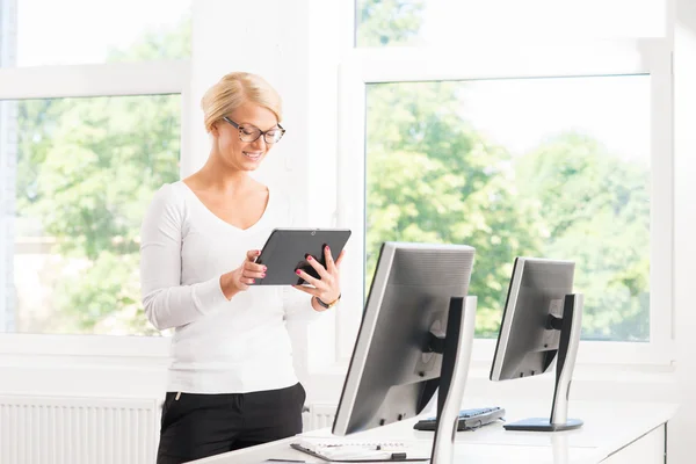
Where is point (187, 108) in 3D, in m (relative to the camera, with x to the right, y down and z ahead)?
(-0.68, -0.52, 4.20)

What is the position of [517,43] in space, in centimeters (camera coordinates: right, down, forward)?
(69, -76, 399)

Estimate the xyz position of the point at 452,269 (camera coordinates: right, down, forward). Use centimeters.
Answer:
(20, 7, 187)

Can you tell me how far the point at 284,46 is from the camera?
151 inches

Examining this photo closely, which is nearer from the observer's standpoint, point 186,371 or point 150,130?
point 186,371

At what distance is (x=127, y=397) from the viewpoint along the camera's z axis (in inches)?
154

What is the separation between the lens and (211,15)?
3.89 metres

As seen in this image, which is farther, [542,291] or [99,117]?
[99,117]

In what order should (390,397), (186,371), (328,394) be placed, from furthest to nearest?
(328,394), (186,371), (390,397)

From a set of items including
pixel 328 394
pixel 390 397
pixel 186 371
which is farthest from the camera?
pixel 328 394

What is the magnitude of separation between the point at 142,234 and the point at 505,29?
7.01 ft

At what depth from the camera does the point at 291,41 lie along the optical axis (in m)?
3.83

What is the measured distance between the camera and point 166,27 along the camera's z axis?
4.33 meters

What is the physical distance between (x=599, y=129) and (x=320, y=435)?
2057 millimetres

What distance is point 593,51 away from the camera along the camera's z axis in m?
3.87

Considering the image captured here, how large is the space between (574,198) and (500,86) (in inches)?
21.5

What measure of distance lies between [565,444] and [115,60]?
2.86 m

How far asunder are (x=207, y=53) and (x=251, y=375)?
1.89 m

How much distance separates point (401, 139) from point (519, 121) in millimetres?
489

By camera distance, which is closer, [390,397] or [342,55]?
[390,397]

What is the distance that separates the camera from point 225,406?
7.66 ft

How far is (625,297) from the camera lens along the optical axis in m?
3.86

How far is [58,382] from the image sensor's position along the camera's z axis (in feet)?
13.4
